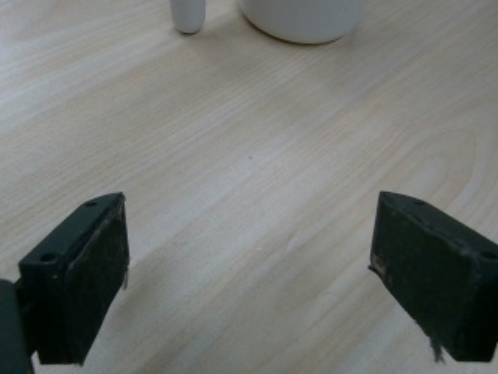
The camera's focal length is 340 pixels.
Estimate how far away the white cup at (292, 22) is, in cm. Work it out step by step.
Actual size ≈ 5.7 cm
Opposite edges: (251, 22), (358, 22)
Size in the image = 358 - 251 = 107 px
Depth = focal length * actual size / size in the image = 340 * 5.7 / 107 = 18.1 cm
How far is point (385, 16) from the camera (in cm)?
20.0
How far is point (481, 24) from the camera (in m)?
0.203
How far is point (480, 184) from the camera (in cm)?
14.4
